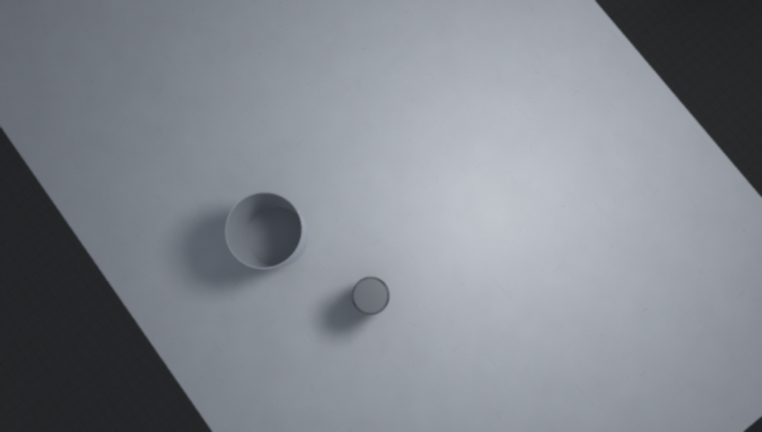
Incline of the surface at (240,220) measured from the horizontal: 87°
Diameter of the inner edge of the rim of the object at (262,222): 130 mm
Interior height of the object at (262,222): 128 mm
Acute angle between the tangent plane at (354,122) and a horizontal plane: 0°
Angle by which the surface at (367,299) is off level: 0°
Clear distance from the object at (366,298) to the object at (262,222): 116 mm
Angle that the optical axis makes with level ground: 83°
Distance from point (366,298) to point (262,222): 276 mm
